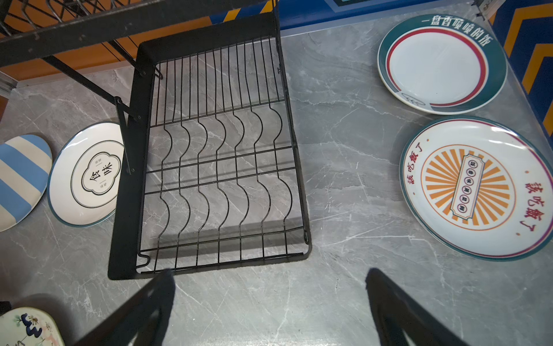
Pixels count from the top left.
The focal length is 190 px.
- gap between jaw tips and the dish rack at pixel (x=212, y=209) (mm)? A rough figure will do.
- Approximately 276 mm
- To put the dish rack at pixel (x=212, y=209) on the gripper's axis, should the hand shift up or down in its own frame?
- Down
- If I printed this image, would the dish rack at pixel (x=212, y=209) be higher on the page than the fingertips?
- Yes
